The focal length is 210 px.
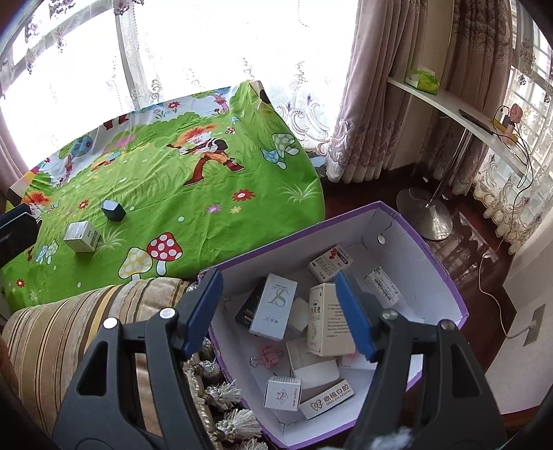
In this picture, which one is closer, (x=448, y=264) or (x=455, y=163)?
(x=455, y=163)

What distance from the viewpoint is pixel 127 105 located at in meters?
0.589

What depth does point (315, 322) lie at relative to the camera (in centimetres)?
24.5

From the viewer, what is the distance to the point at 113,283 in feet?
0.766

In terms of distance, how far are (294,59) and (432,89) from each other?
60.0 centimetres

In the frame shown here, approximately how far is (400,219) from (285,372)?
294mm

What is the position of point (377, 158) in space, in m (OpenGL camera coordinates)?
(0.532, 0.311, -1.048)

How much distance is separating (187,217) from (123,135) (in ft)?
1.675

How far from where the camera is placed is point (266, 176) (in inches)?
14.48

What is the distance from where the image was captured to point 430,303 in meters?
0.261

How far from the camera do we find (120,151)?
49.2 centimetres

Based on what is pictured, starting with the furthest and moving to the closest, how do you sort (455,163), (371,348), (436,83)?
1. (455,163)
2. (436,83)
3. (371,348)

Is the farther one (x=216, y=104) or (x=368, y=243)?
(x=216, y=104)

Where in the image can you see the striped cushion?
[69, 332]

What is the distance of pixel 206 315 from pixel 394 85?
1052 mm

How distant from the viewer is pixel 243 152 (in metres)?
0.434

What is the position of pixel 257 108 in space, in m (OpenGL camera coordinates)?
(-0.048, 0.229, -0.415)

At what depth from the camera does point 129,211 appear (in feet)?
1.067
